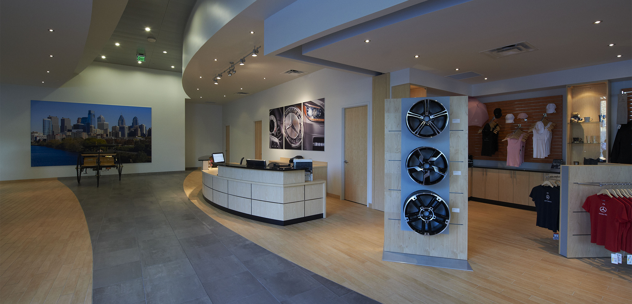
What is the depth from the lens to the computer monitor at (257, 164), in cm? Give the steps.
Opposite edges: (246, 163), (266, 164)
Physical span parallel to the image plane ≈ 38.1 cm
Span in pixels = √((266 - 246)² + (164 - 163)²) = 20 px
Focal length ≈ 280 px
Depth = focal length × physical span / span in pixels = 280 × 38.1 / 20 = 533.4 cm
